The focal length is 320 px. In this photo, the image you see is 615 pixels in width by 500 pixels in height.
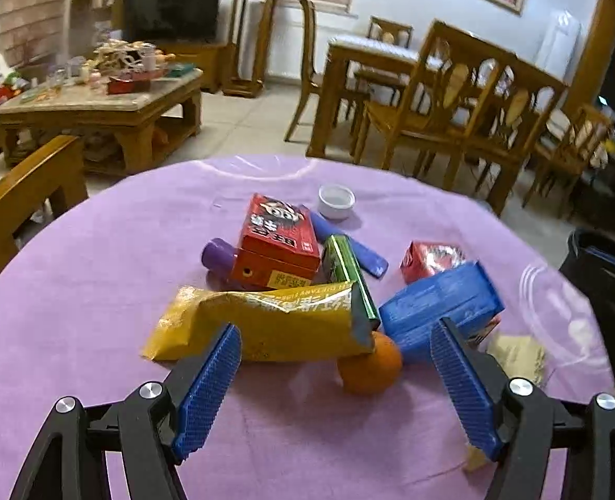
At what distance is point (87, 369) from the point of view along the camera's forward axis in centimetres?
15.8

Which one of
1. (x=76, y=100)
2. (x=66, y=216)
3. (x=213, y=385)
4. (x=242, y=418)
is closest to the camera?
(x=213, y=385)

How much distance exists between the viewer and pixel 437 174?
218.0 centimetres

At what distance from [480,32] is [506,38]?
1.038ft

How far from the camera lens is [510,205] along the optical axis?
2.12 metres

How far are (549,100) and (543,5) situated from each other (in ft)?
7.75

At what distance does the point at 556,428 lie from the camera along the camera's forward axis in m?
0.05

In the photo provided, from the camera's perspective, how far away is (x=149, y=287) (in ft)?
0.71

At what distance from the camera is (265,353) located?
0.16 meters

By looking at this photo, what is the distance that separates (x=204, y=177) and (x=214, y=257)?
14.6 cm

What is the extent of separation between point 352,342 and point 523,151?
6.311ft

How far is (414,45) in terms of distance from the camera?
2.71 meters

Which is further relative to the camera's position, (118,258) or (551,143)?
(551,143)

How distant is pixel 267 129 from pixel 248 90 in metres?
0.87

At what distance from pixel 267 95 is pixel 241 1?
1.05 metres

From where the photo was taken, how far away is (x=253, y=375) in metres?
0.18

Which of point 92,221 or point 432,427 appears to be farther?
point 92,221

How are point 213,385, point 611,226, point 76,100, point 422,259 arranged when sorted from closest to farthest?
1. point 213,385
2. point 422,259
3. point 76,100
4. point 611,226

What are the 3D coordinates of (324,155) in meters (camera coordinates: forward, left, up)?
(1.992, -0.105, 0.598)

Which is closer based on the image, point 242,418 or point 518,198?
point 242,418

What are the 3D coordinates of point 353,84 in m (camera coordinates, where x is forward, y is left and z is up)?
(2.351, -0.346, 1.333)

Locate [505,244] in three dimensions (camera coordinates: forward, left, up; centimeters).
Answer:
(32.8, -23.0, 0.6)

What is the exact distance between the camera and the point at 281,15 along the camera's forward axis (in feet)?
8.86
